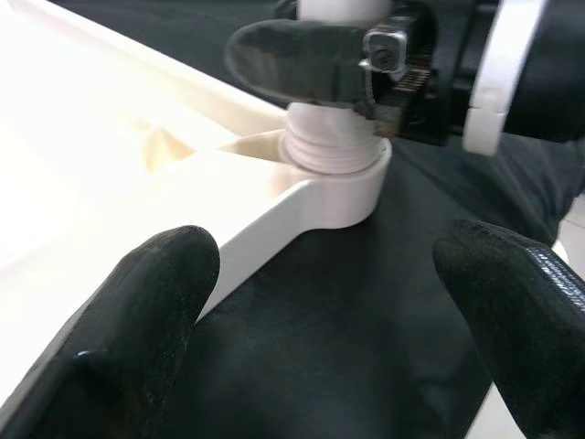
relative depth the spot at pixel 284,80 wrt the spot at pixel 545,422: 5.8 cm
the spot at pixel 502,247 camera depth: 7.5 cm
Euclidean distance the spot at pixel 450,129 to the spot at pixel 490,109: 1.4 cm
depth order the spot at pixel 527,307 vs the spot at pixel 490,109 - farther: the spot at pixel 490,109
the spot at pixel 450,129 depth value: 11.7 cm
camera range to the spot at pixel 428,412: 12.9 cm
